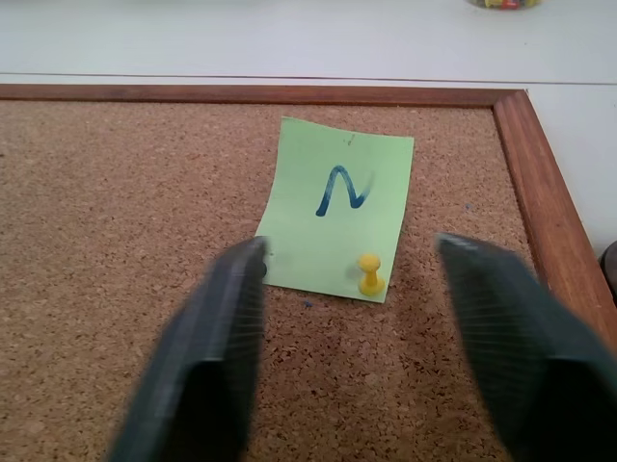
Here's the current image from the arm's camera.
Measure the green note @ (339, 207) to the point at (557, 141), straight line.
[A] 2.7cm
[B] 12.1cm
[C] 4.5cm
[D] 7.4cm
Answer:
[B] 12.1cm
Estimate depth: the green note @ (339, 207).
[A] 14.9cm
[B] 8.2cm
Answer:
[A] 14.9cm
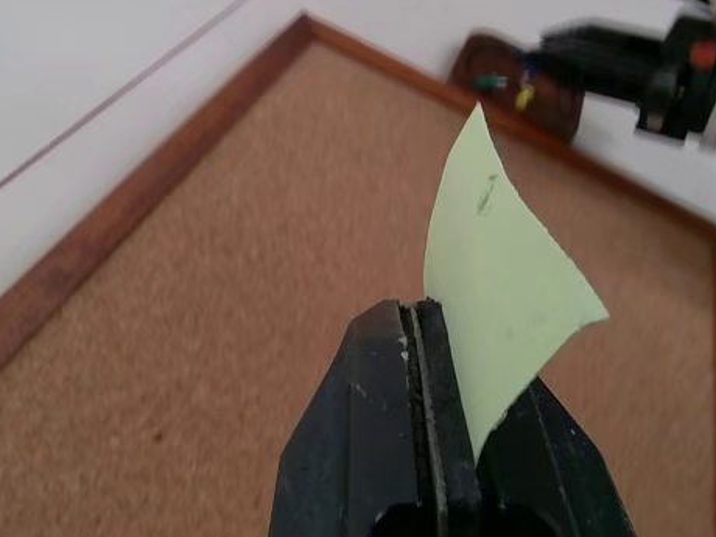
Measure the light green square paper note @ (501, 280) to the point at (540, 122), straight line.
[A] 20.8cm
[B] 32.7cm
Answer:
[B] 32.7cm
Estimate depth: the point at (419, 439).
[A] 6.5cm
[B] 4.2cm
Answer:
[A] 6.5cm
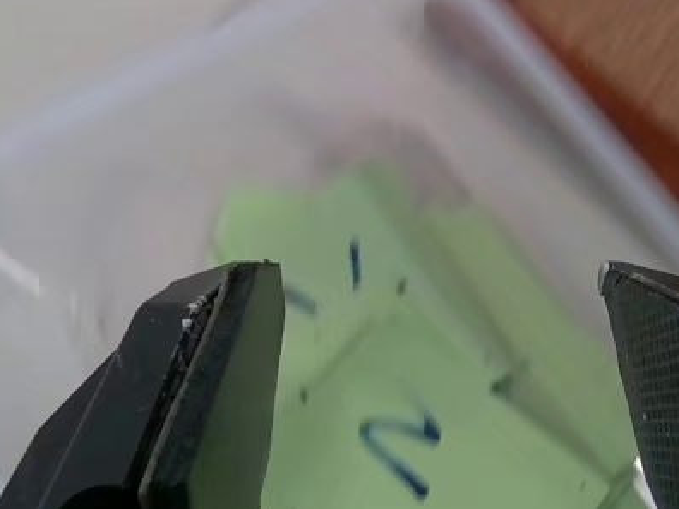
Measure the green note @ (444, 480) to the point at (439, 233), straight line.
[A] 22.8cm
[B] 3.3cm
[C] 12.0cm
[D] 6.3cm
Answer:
[D] 6.3cm
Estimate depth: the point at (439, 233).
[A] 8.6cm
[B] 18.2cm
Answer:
[B] 18.2cm
